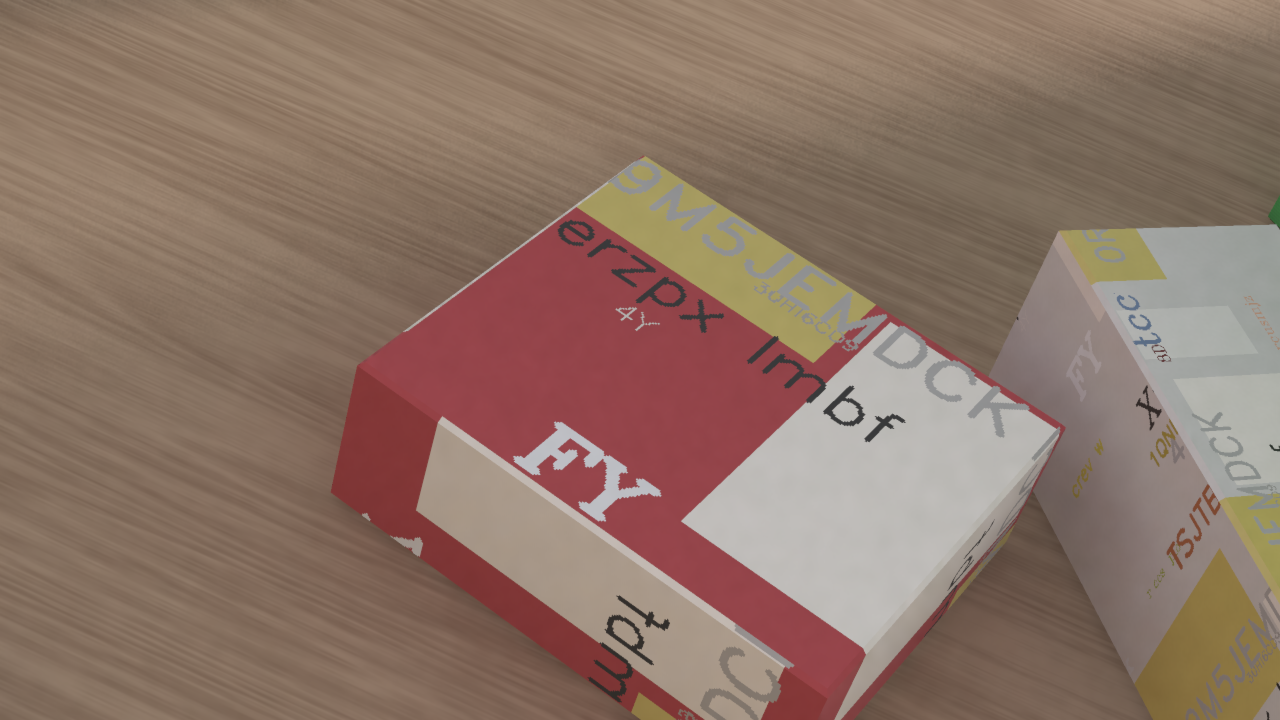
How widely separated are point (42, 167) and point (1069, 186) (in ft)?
0.655

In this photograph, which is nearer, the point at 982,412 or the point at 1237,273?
the point at 982,412

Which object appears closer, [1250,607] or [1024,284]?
[1250,607]

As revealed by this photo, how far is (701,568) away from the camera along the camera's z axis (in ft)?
1.043

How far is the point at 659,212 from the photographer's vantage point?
37.1 centimetres

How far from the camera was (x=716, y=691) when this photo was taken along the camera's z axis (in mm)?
320

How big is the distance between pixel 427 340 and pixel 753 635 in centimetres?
6.8

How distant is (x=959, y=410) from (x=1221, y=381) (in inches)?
1.66

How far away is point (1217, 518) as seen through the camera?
0.339 metres

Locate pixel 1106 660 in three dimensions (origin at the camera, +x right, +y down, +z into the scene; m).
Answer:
(0.075, 0.048, 0.365)

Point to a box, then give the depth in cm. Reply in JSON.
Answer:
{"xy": [690, 460], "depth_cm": 33.3}

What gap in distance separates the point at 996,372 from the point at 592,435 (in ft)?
0.315

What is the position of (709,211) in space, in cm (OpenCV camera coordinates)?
(1.1, -2.5, 37.4)

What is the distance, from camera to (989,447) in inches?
13.76

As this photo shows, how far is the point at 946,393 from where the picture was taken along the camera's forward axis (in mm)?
356

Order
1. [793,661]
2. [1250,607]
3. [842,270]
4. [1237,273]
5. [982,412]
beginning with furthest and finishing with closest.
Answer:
[842,270]
[1237,273]
[982,412]
[1250,607]
[793,661]

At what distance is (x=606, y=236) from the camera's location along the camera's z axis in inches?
14.32

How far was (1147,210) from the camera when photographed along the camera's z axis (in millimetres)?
455
